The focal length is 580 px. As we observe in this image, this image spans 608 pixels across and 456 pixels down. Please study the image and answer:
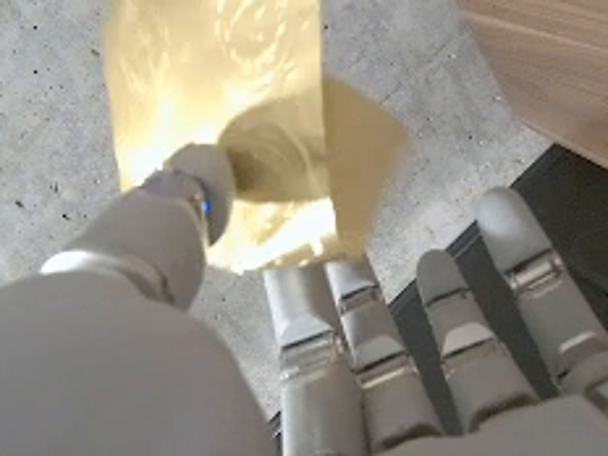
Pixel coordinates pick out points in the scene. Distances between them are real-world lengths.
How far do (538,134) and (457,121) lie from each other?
0.118 m

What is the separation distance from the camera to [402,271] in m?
0.919

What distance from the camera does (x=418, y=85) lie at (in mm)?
826

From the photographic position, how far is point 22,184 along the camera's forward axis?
775 mm

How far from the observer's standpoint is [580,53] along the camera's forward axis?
22.52 inches

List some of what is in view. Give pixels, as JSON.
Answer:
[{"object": "envelope", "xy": [224, 61]}]

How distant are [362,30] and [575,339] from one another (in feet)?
2.330

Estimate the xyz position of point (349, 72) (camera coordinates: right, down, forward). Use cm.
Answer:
(6.3, -18.8, 80.4)

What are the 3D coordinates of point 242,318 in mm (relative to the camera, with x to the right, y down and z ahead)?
(-94, 131, 899)

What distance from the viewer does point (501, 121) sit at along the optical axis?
863 mm

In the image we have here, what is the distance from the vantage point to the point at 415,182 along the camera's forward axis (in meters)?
0.872

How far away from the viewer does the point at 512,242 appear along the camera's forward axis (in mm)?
150

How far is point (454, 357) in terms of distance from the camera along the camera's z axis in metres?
0.140

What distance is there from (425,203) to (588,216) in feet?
0.823

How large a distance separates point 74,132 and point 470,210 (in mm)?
571
